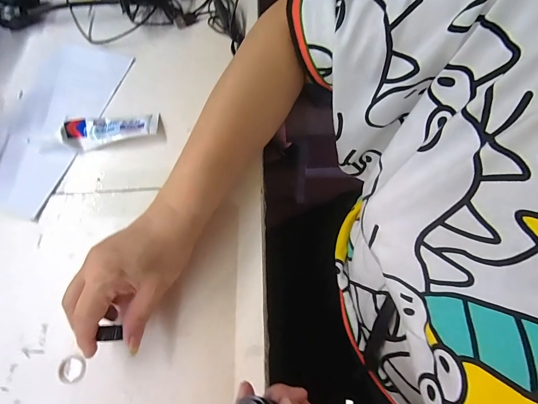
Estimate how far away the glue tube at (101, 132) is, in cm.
37.3
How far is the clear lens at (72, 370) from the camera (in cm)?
28.7
